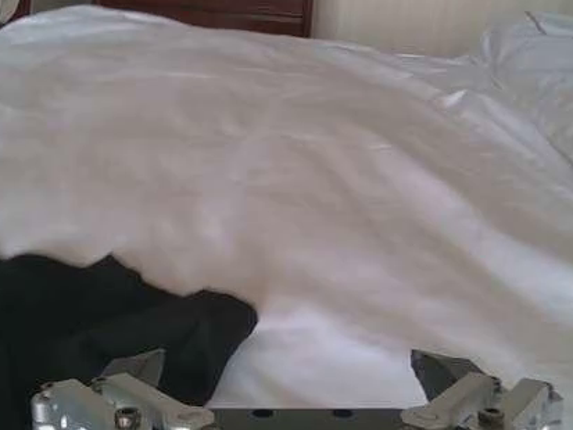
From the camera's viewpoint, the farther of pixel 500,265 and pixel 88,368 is pixel 500,265.
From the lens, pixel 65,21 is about 122.9 cm away.
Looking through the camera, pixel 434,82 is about 103.2 cm away.
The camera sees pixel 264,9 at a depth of 276.0 cm.
